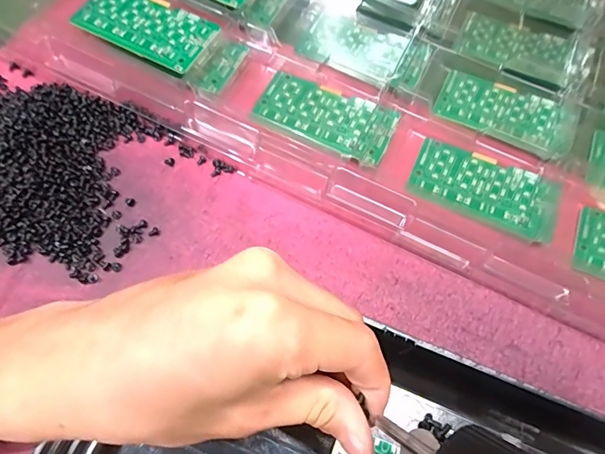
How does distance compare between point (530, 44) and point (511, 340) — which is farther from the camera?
point (530, 44)

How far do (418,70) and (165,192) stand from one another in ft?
0.660

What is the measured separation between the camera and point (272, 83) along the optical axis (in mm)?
303

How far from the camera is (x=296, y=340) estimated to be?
0.426 feet

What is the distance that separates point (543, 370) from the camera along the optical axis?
244 millimetres

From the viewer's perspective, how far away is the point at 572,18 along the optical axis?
1.141ft

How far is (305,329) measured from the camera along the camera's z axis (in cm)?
13.3

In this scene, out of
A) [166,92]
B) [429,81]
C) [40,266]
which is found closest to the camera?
[40,266]

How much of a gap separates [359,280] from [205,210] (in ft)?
0.342

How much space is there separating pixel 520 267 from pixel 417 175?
0.085 meters

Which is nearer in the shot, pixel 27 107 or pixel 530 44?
pixel 27 107

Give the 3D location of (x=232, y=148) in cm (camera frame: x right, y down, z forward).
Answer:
(-4.6, -5.2, 28.0)

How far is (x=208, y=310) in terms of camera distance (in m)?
0.133

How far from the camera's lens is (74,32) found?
11.33 inches

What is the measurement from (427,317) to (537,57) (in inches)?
9.04

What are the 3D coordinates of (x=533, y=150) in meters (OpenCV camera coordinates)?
(0.159, -0.053, 0.291)

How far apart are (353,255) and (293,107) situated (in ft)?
0.369

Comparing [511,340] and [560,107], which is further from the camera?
[560,107]

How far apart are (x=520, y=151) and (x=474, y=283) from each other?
0.102 meters

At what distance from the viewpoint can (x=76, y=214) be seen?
253mm

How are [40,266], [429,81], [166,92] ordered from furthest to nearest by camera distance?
[429,81], [166,92], [40,266]

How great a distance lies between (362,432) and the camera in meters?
0.159

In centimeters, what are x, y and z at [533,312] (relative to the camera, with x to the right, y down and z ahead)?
(13.9, 5.2, 25.6)
